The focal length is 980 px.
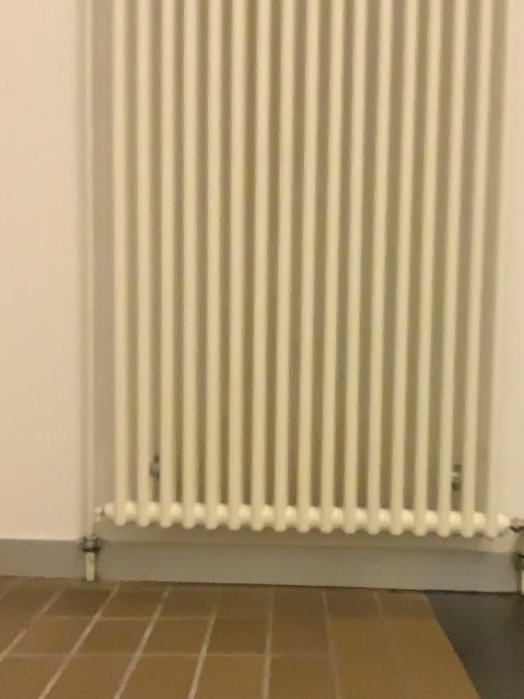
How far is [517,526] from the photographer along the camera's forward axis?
1.83m

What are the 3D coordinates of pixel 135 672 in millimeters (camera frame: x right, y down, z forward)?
(-190, 483, 1447)

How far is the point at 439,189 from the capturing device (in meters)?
1.86

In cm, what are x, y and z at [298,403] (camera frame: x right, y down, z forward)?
(7, 11, 195)

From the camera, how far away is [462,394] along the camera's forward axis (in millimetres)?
1872

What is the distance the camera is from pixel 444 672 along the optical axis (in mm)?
1439

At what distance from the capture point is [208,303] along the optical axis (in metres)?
1.93

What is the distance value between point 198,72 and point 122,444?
74 centimetres

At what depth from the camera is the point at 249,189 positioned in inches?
76.1

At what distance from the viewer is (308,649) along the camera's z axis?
1.56 meters

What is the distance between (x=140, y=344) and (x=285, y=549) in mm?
511

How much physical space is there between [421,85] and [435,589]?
974mm

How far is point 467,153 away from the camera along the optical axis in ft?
6.12

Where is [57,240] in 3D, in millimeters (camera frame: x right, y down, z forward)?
(-417, -223, 2051)

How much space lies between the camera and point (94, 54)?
201cm

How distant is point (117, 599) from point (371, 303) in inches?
29.7
